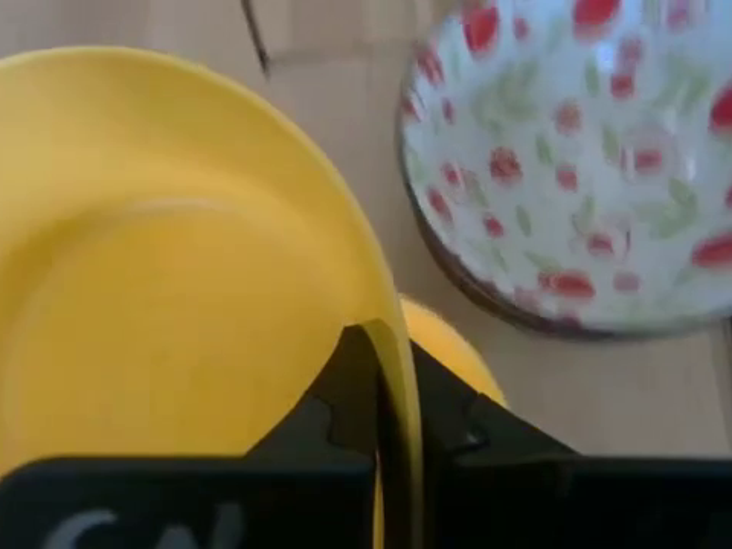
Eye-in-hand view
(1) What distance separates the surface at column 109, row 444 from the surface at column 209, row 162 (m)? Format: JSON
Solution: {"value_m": 0.079}
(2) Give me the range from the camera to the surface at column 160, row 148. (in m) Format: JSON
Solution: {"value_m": 0.115}
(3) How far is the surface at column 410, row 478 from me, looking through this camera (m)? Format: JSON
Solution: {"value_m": 0.072}
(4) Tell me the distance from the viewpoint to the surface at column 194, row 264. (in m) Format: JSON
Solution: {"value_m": 0.126}
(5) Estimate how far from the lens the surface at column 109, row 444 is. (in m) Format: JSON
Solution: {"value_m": 0.125}
